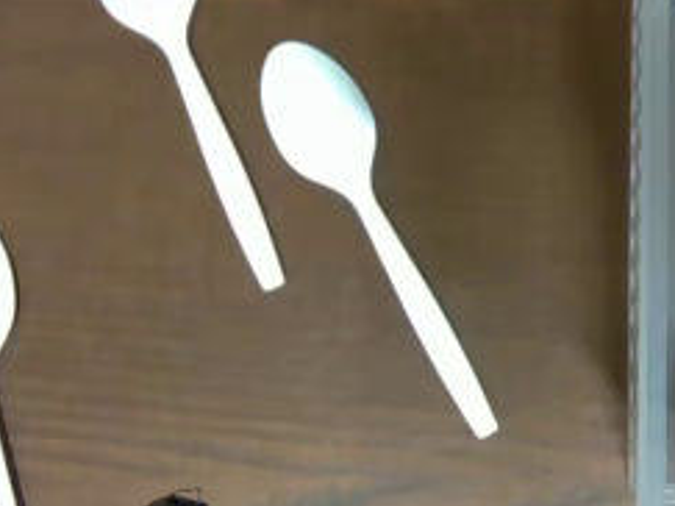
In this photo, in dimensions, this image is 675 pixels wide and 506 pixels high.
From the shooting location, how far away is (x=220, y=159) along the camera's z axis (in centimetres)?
36.0

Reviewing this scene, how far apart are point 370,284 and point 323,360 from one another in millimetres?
32

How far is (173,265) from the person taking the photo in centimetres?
35.7

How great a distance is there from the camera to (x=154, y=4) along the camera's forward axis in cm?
37.1

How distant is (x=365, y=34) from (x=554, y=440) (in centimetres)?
17.3

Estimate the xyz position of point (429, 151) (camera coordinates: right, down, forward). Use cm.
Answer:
(3.6, -3.9, 35.0)

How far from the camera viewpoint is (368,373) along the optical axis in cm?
34.2

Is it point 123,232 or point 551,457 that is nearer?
point 551,457

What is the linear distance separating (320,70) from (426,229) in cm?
7.4

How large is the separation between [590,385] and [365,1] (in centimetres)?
17.4

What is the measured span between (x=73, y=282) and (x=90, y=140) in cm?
5.3

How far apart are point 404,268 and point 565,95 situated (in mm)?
93

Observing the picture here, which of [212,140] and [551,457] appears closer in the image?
[551,457]

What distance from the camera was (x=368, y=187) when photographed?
13.77 inches

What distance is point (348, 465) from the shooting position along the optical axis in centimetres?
33.8

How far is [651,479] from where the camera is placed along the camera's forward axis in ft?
0.794

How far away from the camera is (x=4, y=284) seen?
36.3 cm

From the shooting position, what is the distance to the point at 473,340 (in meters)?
0.338

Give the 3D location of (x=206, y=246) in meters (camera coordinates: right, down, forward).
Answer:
(-0.046, -0.003, 0.356)

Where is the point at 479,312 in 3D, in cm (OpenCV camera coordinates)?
(5.4, 2.3, 33.9)
